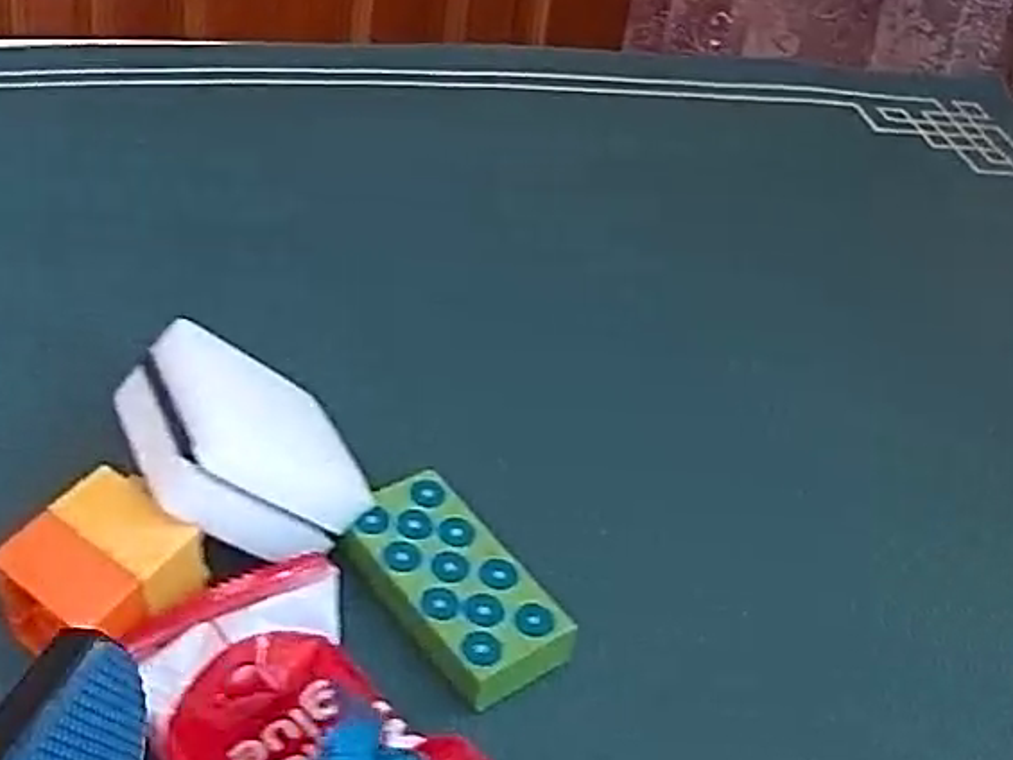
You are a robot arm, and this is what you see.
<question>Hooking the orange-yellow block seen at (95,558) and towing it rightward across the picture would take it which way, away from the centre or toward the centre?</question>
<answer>toward the centre</answer>
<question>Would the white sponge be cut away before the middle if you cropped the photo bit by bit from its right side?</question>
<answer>no</answer>
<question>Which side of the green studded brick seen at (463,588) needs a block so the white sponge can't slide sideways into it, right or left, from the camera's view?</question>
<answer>left</answer>
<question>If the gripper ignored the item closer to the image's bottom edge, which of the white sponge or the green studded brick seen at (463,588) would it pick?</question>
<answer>the white sponge</answer>
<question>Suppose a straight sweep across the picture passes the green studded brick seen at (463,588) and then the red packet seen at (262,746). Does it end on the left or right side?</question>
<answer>left</answer>
